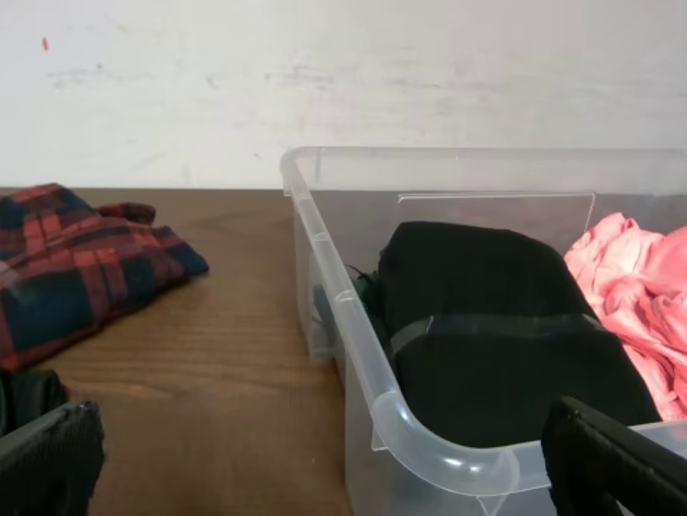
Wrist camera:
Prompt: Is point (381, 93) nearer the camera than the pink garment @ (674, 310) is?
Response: nope

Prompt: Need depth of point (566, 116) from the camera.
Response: About 24.6 inches from the camera.

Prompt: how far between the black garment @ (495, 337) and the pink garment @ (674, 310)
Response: 5.5 inches

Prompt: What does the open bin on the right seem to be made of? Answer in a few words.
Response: Clear plastic

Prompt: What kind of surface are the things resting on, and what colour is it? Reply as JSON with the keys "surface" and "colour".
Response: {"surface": "wood-grain tabletop", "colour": "brown"}

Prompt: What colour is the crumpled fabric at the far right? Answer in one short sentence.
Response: The crumpled fabric at the far right is pink.

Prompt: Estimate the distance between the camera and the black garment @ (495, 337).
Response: Around 10.2 inches.

